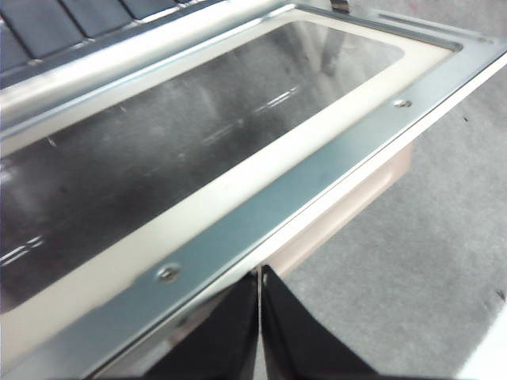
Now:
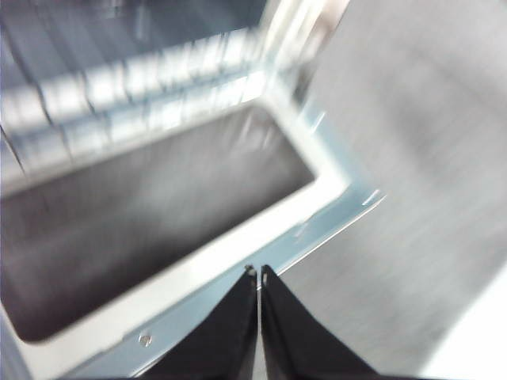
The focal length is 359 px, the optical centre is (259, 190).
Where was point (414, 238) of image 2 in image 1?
[475, 192]
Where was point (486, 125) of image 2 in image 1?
out of view
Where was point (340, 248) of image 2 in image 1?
[393, 212]
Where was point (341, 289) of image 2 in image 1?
[397, 257]
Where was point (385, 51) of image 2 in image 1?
out of view
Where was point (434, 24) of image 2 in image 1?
out of view
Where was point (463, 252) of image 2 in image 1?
out of view
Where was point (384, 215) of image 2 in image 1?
[440, 169]
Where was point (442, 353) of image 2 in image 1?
out of view
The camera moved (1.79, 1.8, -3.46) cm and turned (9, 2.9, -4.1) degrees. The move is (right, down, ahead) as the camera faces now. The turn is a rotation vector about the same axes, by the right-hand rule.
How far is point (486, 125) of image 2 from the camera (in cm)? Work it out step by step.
In image 1: out of view, so can't triangulate
Estimated depth ~ 48.9 cm
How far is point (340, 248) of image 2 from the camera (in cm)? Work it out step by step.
In image 1: (393, 212)
Lens distortion: small
Corrected for the turn = (393, 212) rotated by (-9, -2.9, 4.1) degrees = (372, 278)
Parallax in x = 372 - 340 = 32 px
Pixels from centre = 372 - 259 = 113 px
Depth = (focal length * move right - pixels from centre * move ahead) / parallax = (359 * 1.79 - 113 * (-3.46)) / 32 = (642.61 - (-390.98)) / 32 = 1033.59 / 32 = 32.3 cm
